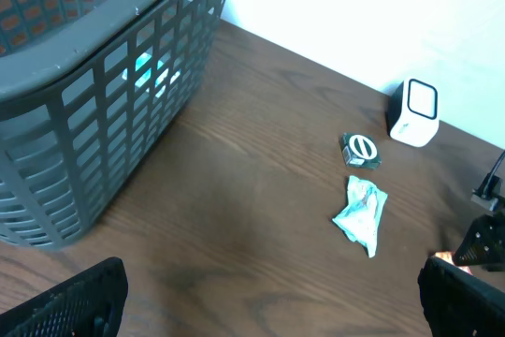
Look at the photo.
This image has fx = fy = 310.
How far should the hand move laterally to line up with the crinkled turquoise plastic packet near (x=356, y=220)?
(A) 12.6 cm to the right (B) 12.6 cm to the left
A
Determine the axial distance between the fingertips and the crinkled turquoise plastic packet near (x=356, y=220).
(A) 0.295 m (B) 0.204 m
A
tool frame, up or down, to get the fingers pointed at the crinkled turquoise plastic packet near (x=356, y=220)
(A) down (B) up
A
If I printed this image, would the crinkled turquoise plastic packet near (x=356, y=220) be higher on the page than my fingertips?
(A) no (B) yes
B
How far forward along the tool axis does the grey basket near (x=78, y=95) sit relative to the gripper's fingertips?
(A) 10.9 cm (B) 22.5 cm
A
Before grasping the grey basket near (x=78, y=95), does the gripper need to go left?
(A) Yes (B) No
A
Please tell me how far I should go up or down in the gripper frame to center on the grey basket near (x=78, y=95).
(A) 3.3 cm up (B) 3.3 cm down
A
